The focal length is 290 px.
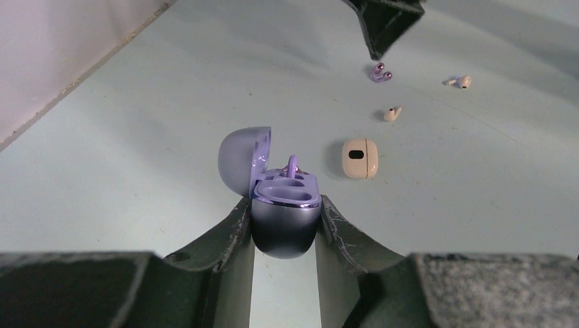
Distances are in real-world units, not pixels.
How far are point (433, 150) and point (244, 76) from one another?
298 mm

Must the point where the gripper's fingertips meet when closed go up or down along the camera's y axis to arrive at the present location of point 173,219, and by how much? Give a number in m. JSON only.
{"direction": "down", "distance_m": 0.052}

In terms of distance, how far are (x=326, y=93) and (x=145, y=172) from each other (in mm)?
283

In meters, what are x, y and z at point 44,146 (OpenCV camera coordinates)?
(-0.373, -0.027, 0.438)

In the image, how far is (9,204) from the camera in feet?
1.329

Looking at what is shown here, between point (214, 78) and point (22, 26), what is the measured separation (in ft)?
0.853

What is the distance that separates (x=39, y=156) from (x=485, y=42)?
698 millimetres

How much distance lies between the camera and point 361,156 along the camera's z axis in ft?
1.218

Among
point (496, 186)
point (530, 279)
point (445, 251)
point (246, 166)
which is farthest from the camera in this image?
point (496, 186)

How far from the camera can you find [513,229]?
346 mm

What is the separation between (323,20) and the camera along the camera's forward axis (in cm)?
49.3

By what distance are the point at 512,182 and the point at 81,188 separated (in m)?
0.574

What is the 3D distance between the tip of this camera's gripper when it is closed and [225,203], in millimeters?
251

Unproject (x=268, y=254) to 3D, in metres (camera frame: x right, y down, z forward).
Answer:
(-0.006, 0.024, 0.077)

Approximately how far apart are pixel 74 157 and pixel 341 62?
0.425 meters

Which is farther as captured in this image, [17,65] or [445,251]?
[17,65]

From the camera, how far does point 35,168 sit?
425 mm

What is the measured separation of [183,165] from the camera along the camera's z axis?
1.341 ft

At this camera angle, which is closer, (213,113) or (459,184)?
(459,184)

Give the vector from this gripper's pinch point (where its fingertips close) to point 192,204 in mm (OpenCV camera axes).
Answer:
(-128, 34, 237)

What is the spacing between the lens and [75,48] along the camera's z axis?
0.465 m

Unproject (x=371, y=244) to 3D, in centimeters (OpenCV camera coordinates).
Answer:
(2.3, 2.3, 8.3)

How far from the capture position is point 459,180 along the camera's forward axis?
37.3 centimetres

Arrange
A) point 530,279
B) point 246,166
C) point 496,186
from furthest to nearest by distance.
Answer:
point 496,186 → point 246,166 → point 530,279

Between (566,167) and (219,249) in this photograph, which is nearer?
(219,249)

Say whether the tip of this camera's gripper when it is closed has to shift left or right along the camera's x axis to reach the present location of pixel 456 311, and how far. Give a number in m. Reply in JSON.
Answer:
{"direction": "right", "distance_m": 0.019}

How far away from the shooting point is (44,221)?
0.392 metres
